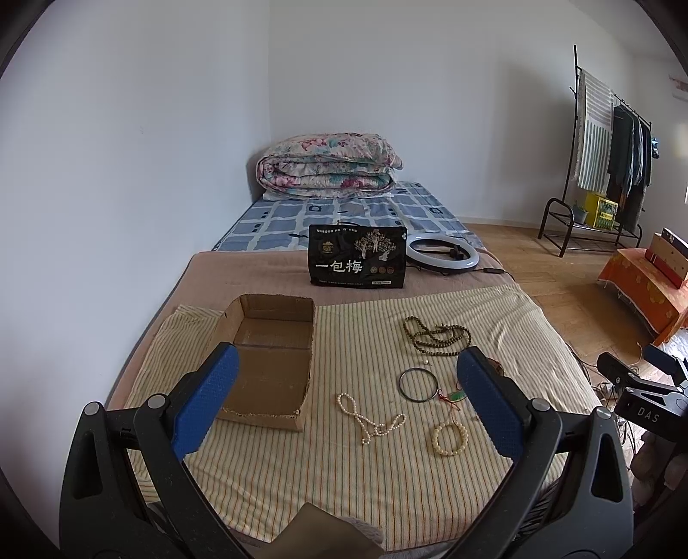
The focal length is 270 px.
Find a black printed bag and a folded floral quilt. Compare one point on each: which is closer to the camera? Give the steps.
Black printed bag: pixel (356, 262), depth ≈ 63.6 cm
Folded floral quilt: pixel (326, 168), depth ≈ 126.6 cm
Depths: 63.6 < 126.6
Closer to the camera: black printed bag
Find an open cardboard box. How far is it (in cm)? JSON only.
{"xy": [269, 361], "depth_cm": 44.6}
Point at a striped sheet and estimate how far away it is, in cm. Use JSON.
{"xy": [356, 481], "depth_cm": 27.2}
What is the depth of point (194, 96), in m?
0.61
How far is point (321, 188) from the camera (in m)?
1.31
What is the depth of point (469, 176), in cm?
174.4
